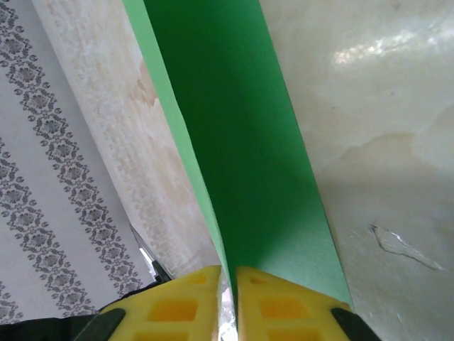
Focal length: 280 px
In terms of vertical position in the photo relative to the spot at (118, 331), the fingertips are further up.
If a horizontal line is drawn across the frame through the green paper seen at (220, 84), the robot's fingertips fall below it.
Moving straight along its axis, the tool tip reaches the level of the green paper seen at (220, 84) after 1in.
